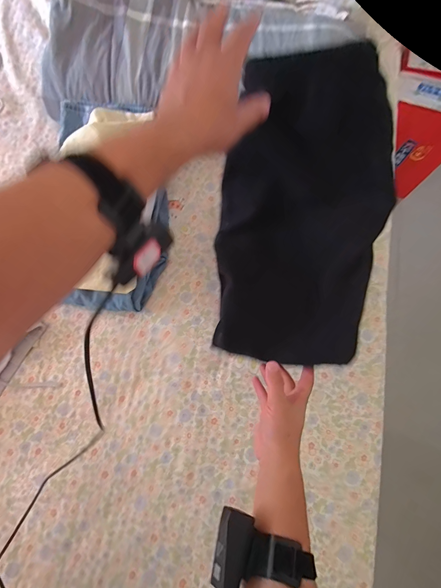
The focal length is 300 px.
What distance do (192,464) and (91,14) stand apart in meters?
1.025

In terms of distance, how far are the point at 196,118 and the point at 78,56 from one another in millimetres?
674

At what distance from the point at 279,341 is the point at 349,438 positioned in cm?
32.0

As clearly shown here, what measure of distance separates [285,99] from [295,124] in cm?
3.5

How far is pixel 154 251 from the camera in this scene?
26.6 centimetres

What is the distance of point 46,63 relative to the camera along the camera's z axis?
0.702 m

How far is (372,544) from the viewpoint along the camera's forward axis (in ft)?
1.853

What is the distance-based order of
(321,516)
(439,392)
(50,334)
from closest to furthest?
(321,516) < (50,334) < (439,392)

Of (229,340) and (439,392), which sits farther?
(439,392)

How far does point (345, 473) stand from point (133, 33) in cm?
107.3

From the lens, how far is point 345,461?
1.960 feet

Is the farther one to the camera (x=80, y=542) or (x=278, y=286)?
(x=80, y=542)

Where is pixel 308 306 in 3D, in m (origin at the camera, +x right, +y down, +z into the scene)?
(0.133, 0.019, 0.454)

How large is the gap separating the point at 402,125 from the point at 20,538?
4.929 feet

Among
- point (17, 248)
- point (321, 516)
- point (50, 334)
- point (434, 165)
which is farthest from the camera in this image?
point (434, 165)

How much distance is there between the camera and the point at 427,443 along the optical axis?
1564 millimetres

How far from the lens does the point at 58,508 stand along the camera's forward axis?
583 mm

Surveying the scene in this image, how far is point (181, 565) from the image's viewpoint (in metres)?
0.565

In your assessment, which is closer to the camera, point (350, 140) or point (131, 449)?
point (350, 140)

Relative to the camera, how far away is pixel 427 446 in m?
1.556

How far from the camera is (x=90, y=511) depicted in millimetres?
583

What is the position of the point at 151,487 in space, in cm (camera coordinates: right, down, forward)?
(-13.8, 38.7, 59.6)

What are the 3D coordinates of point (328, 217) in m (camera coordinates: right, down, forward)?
(0.160, -0.113, 0.444)
